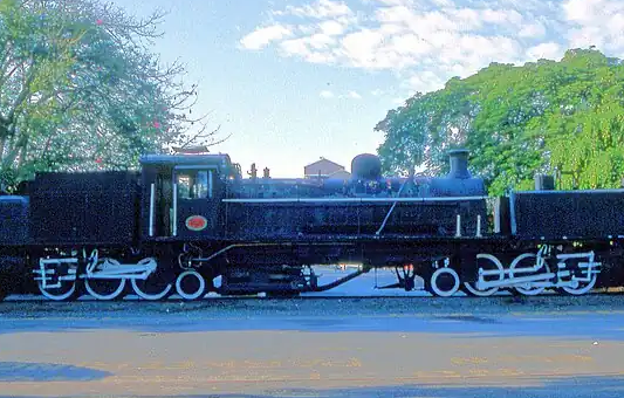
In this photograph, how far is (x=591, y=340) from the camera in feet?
27.6

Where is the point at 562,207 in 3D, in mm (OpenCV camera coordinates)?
(5864, 206, 16180)

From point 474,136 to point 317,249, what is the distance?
2301 centimetres

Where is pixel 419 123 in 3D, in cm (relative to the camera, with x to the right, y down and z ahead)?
(719, -504, 4640)

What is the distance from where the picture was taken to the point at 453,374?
641 centimetres

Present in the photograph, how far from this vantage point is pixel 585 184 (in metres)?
23.6

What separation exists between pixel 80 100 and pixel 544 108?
69.1ft

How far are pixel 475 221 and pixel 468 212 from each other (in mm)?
284

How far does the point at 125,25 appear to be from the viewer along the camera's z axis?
74.4ft

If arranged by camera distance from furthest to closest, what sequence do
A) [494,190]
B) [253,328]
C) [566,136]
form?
[494,190] > [566,136] > [253,328]

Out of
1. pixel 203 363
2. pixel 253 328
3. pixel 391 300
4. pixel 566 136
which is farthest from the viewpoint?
pixel 566 136

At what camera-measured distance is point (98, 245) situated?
50.8 ft

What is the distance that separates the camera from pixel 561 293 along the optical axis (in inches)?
631

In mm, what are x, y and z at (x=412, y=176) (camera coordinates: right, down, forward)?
(2473, -560, 17067)

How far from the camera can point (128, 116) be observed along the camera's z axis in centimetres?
2182

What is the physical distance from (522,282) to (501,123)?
20.1 meters

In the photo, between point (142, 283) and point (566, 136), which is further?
point (566, 136)

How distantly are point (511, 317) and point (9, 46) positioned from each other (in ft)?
54.7

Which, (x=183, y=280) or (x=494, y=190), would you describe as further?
(x=494, y=190)

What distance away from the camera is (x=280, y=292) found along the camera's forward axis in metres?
15.4

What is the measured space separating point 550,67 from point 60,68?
2337 centimetres

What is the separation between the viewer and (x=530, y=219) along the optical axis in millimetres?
16059
